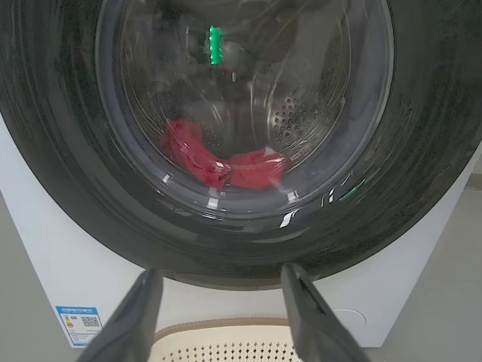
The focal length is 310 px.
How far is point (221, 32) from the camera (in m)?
0.35
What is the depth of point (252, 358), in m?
0.51
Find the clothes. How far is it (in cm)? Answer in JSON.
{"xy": [231, 170], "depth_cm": 44.5}
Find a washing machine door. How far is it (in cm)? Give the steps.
Position in the image: (49, 158)
Edge pixels: (16, 145), (477, 145)
Size in the image = 477 − 16 = 461 px
Physical size ≈ 46.2 cm
Distance from the camera = focal length × physical size / size in the image = 310 × 46.2 / 461 = 31.1 cm
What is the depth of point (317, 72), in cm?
35.8
